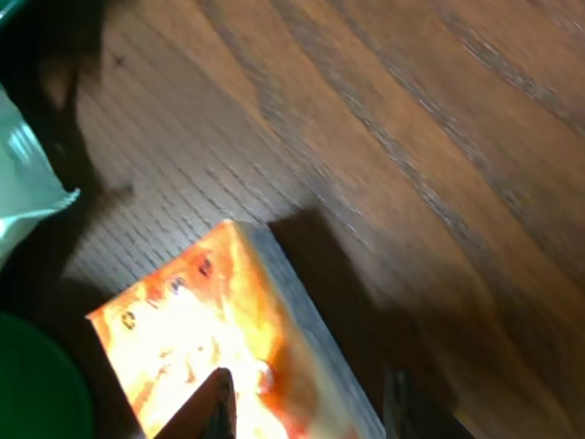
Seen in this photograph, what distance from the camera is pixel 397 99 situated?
0.124 m

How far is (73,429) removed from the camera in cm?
13.7

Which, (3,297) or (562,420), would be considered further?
(3,297)

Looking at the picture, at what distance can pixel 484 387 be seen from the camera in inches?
4.56

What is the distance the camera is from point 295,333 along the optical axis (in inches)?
4.14

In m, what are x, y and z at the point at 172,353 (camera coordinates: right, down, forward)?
(-0.029, 0.032, 0.112)

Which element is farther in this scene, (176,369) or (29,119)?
(29,119)

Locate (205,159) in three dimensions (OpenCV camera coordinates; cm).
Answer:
(-2.6, -1.8, 14.2)

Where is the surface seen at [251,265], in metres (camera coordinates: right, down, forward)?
(-0.009, 0.010, 0.107)

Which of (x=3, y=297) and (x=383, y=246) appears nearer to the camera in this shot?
(x=383, y=246)

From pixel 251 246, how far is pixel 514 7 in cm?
8.7

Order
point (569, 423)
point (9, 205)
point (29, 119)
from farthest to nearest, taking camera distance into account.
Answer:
point (29, 119), point (9, 205), point (569, 423)

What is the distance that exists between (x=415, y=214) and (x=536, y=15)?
5.6 centimetres

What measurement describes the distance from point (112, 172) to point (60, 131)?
0.026 m

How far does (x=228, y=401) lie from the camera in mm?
89

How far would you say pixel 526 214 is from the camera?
11.4 centimetres

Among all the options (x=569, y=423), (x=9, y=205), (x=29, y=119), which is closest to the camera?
(x=569, y=423)

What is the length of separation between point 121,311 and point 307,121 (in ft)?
0.231

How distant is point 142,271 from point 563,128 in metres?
0.124

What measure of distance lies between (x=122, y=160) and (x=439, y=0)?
104 mm

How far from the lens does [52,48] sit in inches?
6.38

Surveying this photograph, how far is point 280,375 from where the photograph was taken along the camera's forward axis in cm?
10.2

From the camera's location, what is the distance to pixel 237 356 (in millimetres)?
105
